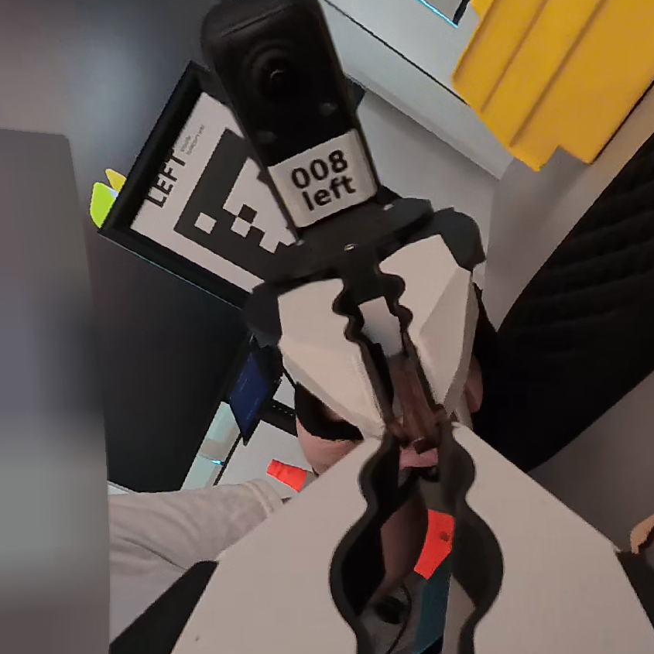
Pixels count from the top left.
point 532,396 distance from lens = 27.2 cm
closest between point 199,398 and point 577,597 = point 577,597
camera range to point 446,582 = 144.4 cm
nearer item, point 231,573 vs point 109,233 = point 231,573
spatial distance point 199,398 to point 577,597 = 200.7 cm
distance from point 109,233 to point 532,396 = 66.3 cm
